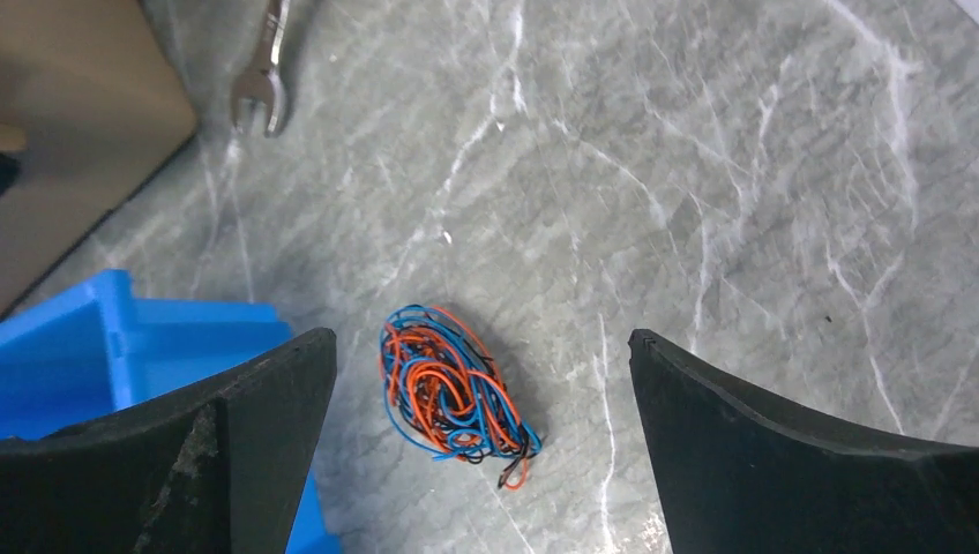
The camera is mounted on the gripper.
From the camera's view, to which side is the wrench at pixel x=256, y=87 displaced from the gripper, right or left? Left
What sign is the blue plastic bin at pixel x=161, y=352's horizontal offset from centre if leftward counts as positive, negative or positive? Positive
